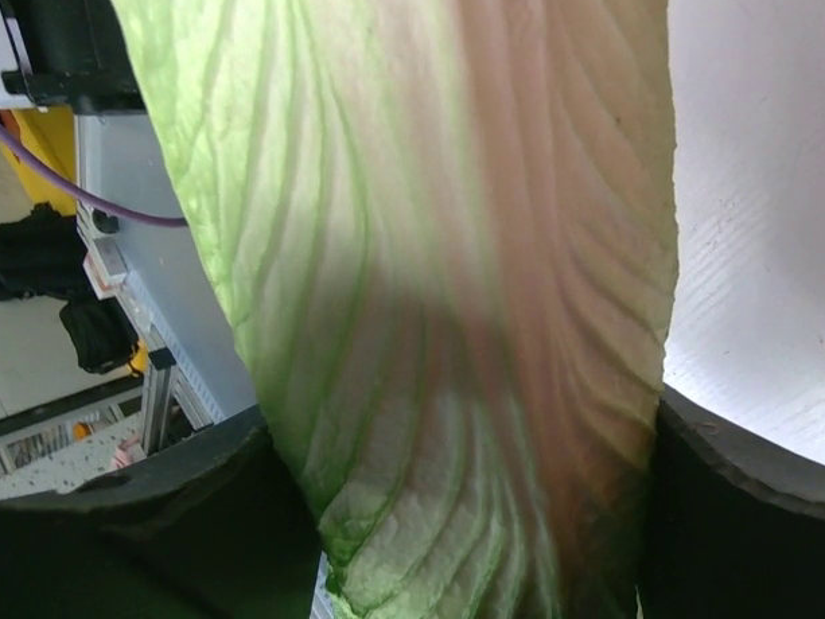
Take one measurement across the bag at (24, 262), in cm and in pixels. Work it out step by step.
Real size: about 28.5 cm
Opposite edges: (24, 218), (24, 298)
Apparent size = 298 - 218 = 80 px
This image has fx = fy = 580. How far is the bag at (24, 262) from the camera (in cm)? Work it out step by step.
Depth = focal length * real size / apparent size = 580 * 28.5 / 80 = 206.6 cm
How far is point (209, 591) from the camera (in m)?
0.07
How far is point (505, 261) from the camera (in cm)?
7.7
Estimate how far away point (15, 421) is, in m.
2.22
